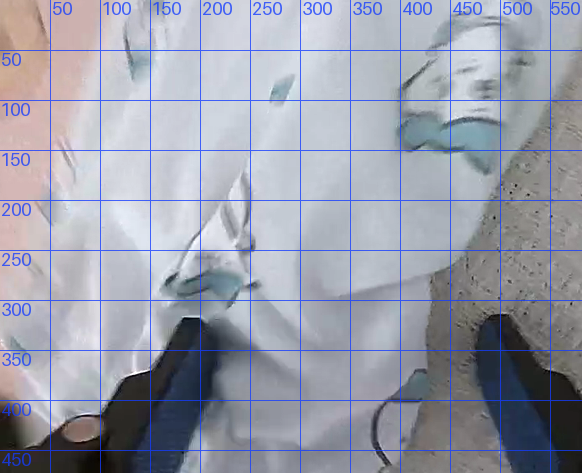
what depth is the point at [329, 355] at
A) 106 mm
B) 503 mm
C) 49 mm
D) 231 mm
A
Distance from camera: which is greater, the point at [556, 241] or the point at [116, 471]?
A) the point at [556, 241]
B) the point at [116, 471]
A
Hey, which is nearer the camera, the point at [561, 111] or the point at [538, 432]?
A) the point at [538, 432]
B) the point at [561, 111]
A
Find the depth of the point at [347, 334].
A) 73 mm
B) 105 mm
B
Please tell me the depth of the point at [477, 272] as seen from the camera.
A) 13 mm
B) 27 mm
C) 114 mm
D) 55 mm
C
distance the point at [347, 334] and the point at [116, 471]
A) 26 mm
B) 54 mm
B
